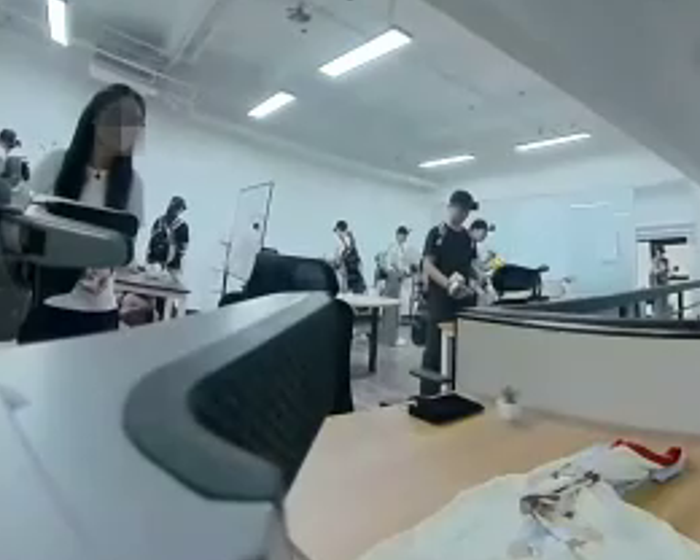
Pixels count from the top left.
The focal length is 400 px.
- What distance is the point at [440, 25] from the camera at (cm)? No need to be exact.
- 357 cm
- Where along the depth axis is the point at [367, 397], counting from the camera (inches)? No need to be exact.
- 154 in
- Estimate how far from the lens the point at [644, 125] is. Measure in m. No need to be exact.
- 2.16 m
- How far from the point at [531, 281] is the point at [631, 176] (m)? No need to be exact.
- 4.15 m
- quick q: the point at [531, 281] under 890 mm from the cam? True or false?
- False
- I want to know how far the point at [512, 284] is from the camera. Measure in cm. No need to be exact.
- 188 cm
